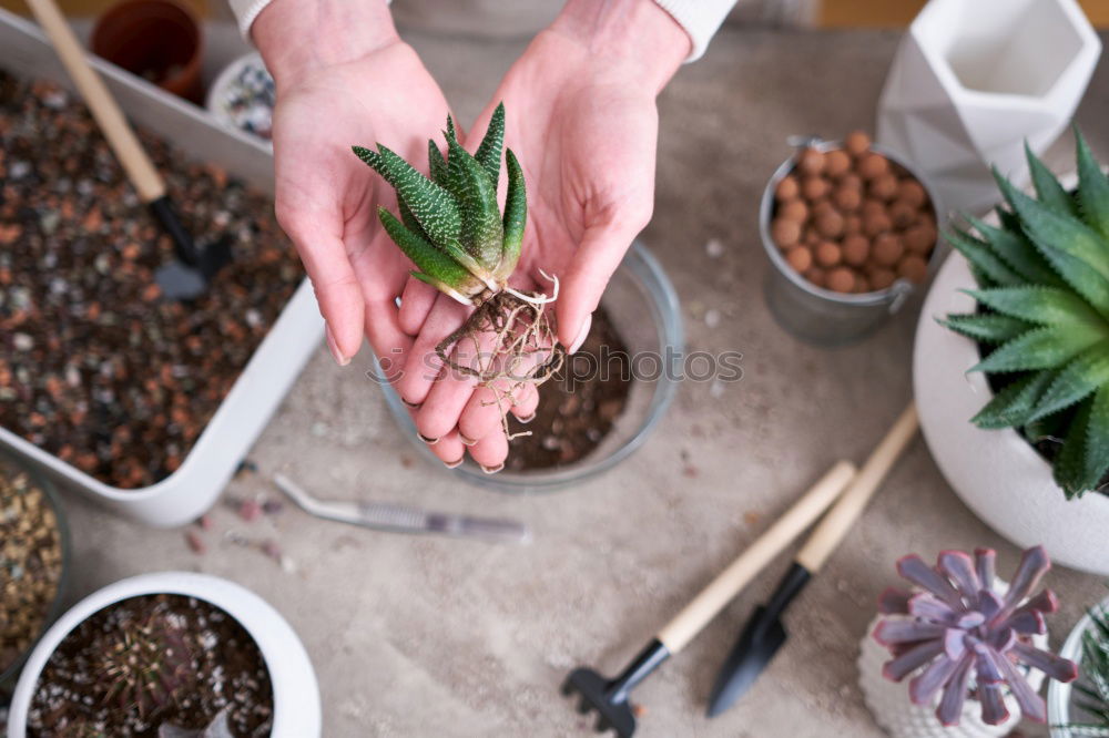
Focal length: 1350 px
Q: Would you say the glass bowl at (643, 397) is behind the plant root at (508, 346), depth-wise, from the camera's view? True or false?
A: True.
Q: Depth to the metal tweezers at (404, 518), please. Report lengths in millimeters.
A: About 717 millimetres.
Q: Is it more than 1700 millimetres from the camera to the metal bucket at (823, 303)? True or false?
A: False.
Q: Could you figure out which of the wooden-handled tool at (806, 567) and pixel (57, 83) is farther away?
A: Pixel (57, 83).
Q: From where this photo was taken, how far away is pixel (830, 431) (millimeters)?
A: About 741 millimetres.
Q: What's the length of the vector from the plant root at (508, 346) to the metal tweezers at (404, 518) (millimeters)?
A: About 142 millimetres.
Q: What's the distance to pixel (963, 109) from the camera position (millimeters)?
A: About 698 millimetres.
